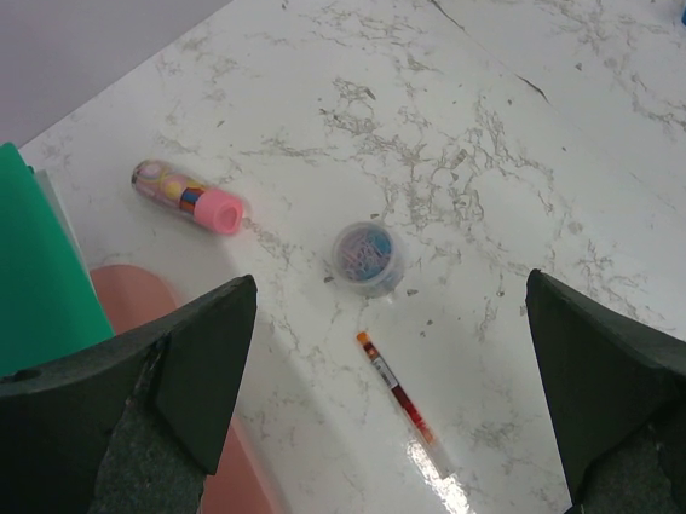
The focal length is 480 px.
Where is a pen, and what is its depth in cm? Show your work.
Position in the image: (437, 454)
Endpoints: (362, 331), (448, 473)
Size in the image = √((448 - 362)² + (473 - 331)²) = 166 px
True size ≈ 14.1 cm
Distance = focal length · true size / size in the image = 480 · 14.1 / 166 = 40.8 cm
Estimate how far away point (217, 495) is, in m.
0.39
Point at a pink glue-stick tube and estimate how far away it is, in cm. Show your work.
Position in the image: (213, 208)
Endpoints: (179, 212), (195, 179)
Size in the image = √((195 - 179)² + (212 - 179)²) = 37 px
True size ≈ 3.8 cm
Distance = focal length · true size / size in the image = 480 · 3.8 / 37 = 49.3 cm
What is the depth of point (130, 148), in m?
0.59
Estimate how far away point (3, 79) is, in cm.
55.5
